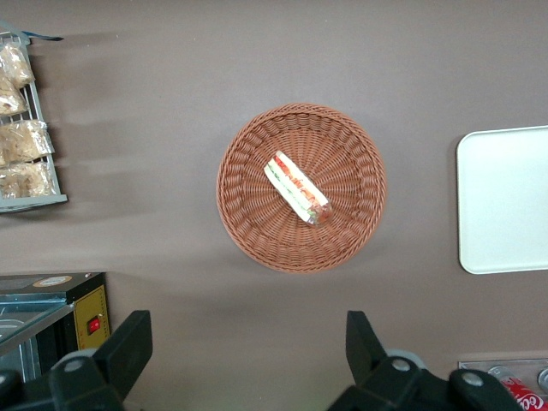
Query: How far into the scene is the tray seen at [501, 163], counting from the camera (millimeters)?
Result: 606
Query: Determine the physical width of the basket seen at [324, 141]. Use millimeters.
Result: 291
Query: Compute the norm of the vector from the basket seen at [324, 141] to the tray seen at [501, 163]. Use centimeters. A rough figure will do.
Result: 33
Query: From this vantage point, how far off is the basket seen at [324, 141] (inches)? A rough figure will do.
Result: 24
